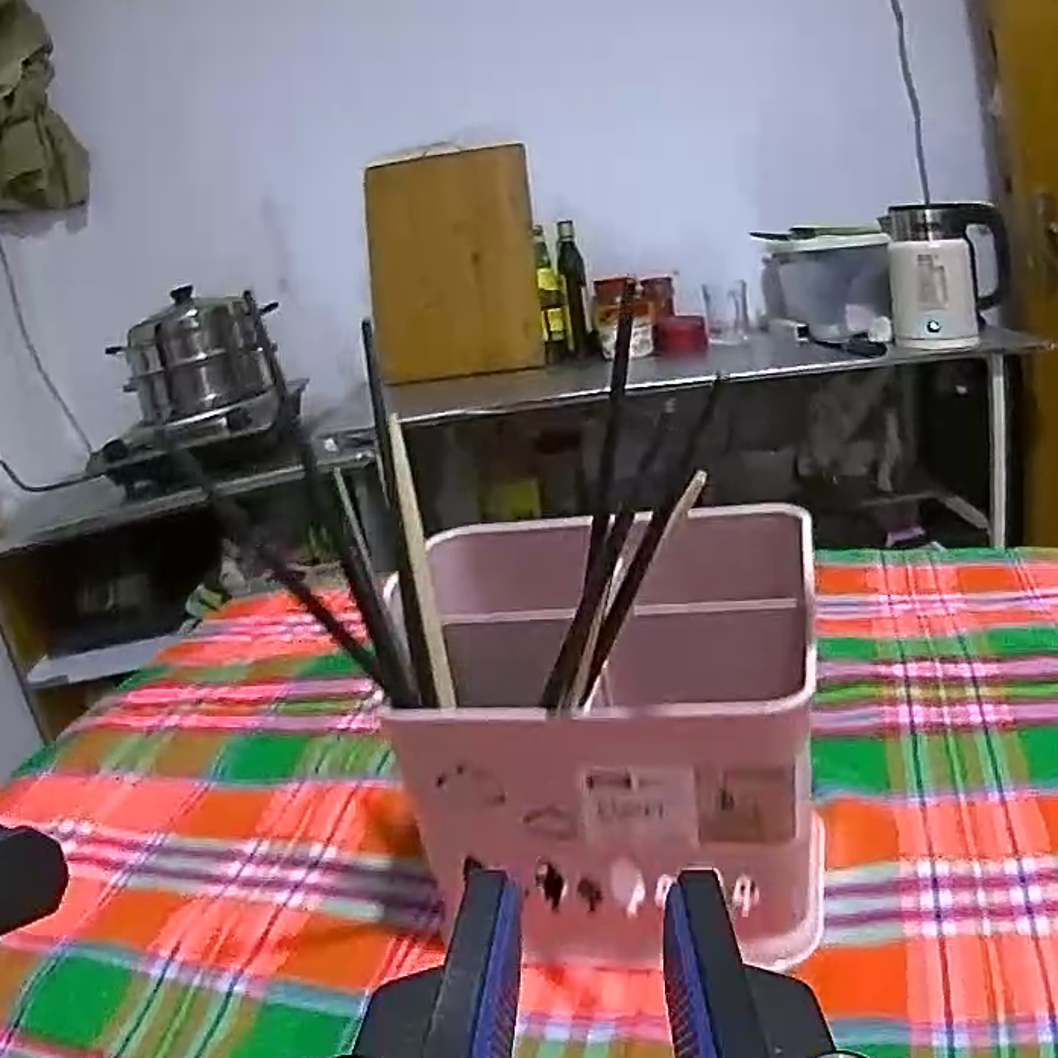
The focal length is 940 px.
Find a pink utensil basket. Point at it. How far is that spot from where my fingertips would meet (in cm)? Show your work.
Where the fingertips would meet: at (590, 924), depth ≈ 12.9 cm
Pink utensil basket: at (679, 768), depth ≈ 29.3 cm
Forward = object depth − fingertip depth = 29.3 − 12.9 = 16.4 cm
Right of the fingertips ≈ 2.9 cm
Down from the fingertips ≈ -0.4 cm
Total distance = √(forward² + right² + down²) = √(16.4² + 2.9² + (-0.4)²) = 16.7 cm
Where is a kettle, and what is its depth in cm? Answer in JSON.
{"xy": [949, 254], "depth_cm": 129.1}
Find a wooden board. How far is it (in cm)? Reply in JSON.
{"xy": [451, 219], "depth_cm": 160.5}
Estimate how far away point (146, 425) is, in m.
1.435
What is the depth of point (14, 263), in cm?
155.8
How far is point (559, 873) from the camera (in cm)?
32.8
